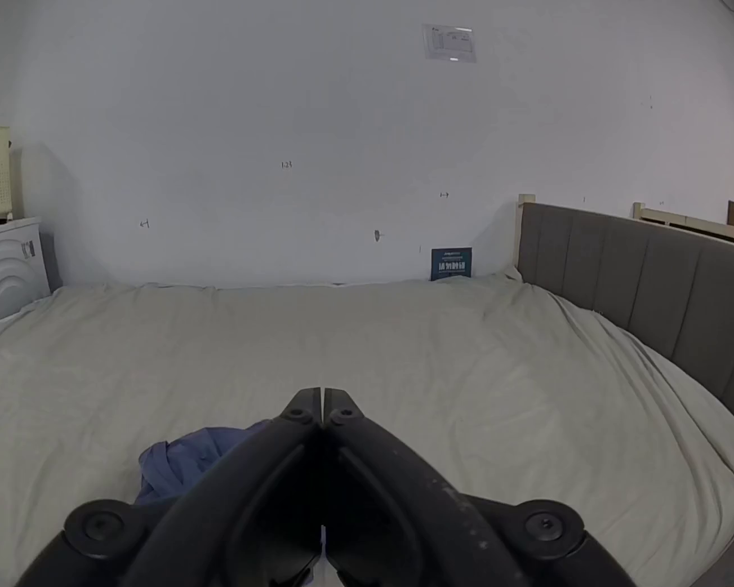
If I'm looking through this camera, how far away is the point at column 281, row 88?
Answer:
Around 100 cm.
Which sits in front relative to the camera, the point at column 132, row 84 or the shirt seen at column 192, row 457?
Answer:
The shirt seen at column 192, row 457, by the look of it.
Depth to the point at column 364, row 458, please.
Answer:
Close to 7 cm.
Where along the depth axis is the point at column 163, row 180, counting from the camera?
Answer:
I'd estimate 106 cm.
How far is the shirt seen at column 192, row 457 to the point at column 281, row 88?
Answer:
About 119 cm apart.
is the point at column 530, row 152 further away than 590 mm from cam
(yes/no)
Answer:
yes
